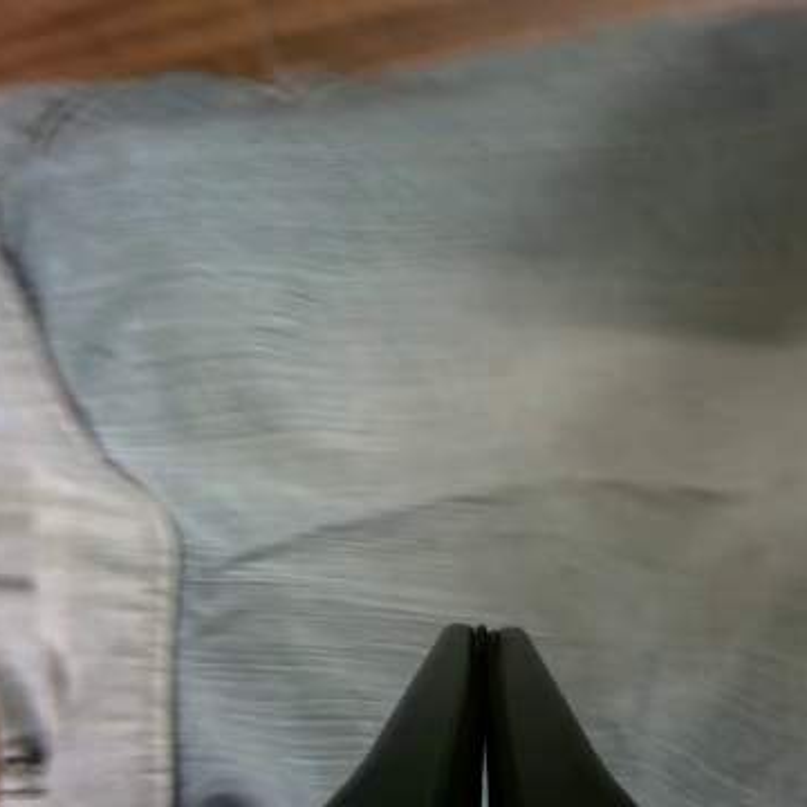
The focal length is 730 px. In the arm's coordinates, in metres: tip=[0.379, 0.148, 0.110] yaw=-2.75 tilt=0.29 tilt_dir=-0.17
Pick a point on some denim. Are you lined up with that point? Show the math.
Denim: pixel (516, 328)
Where the gripper would land: (589, 412)
Offset right in the picture: about -0.022 m
Offset up in the picture: about 0.023 m
Picture right, in the arm's axes = (cos(yaw), sin(yaw)) = (cos(-2.75), sin(-2.75)) = (-0.924, -0.382)
Picture up, in the arm's axes = (-sin(yaw), cos(yaw)) = (0.382, -0.924)
Move = offset right * picture right + offset up * picture up = -0.022 * (-0.924, -0.382) + 0.023 * (0.382, -0.924) = (0.029, -0.013) m
Goal = tip + move = (0.379, 0.148) + (0.029, -0.013) = (0.408, 0.135) m
Length of the move = sqrt(0.029^2 + (-0.013)^2) = 0.032 m
Lined up (within 0.02 m)? 0.032 >= 0.02, so no
